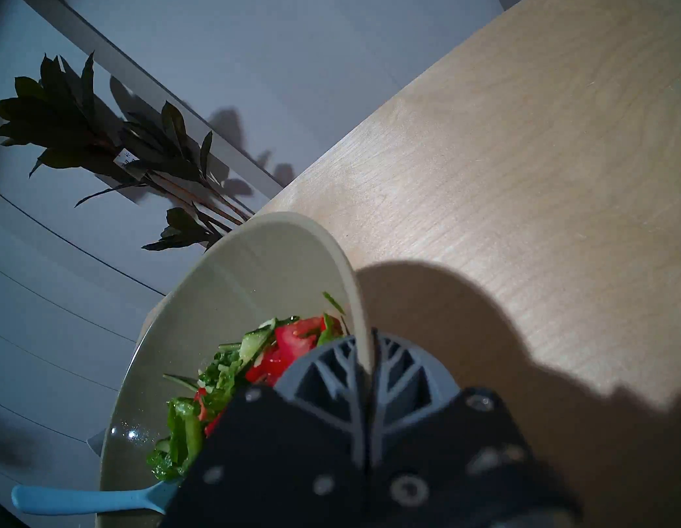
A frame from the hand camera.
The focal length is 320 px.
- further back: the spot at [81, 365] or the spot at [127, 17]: The spot at [81, 365]
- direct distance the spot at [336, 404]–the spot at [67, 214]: 226.2cm
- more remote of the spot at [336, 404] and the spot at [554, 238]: The spot at [554, 238]
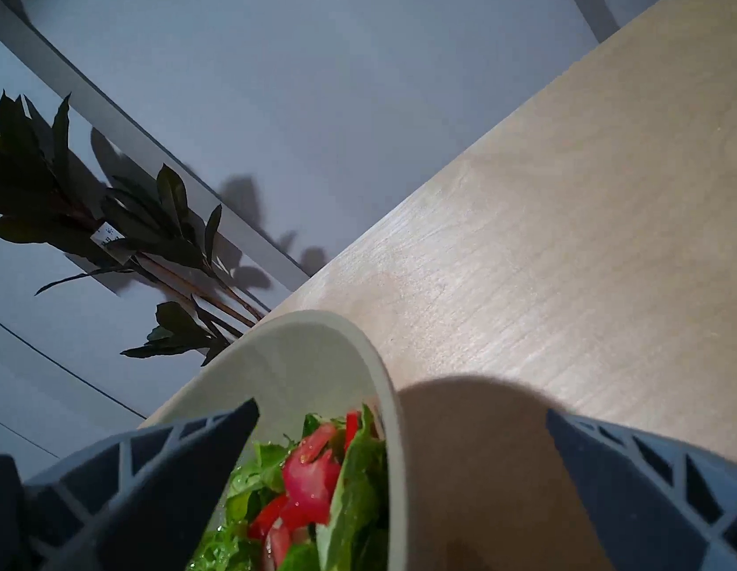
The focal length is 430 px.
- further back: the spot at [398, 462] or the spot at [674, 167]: The spot at [674, 167]
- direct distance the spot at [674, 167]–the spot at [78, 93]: 162.3cm
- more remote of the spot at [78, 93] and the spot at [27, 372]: The spot at [27, 372]
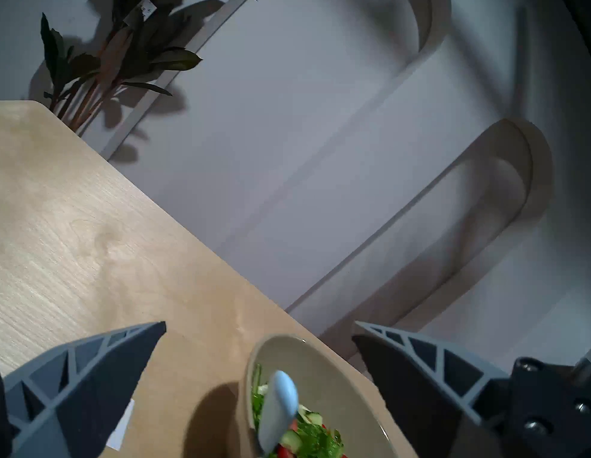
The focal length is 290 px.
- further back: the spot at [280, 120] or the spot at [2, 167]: The spot at [280, 120]
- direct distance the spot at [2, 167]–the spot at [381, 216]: 155.6cm
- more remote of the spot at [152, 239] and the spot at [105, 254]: The spot at [152, 239]
